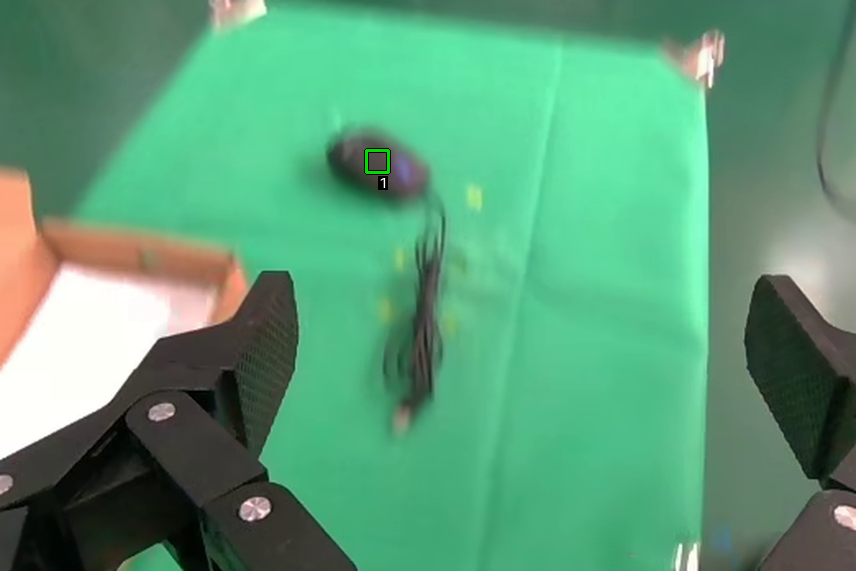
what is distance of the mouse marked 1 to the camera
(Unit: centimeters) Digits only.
67.8
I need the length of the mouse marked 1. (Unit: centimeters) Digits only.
10.5
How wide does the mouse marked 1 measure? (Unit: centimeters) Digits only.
5.4
